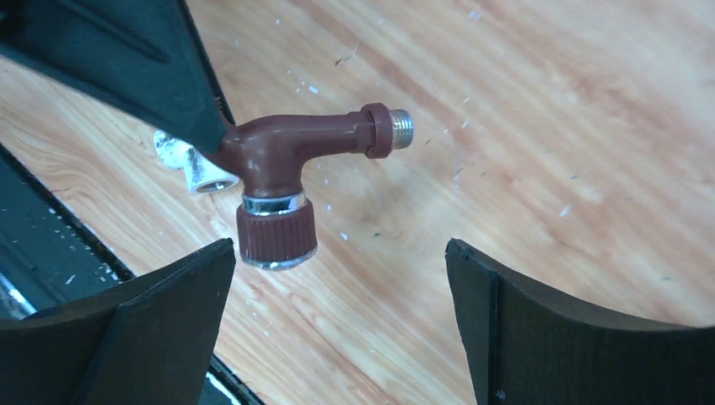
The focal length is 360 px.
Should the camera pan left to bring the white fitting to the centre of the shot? yes
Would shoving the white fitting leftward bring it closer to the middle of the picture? no
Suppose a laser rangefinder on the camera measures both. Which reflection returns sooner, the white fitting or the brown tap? the brown tap
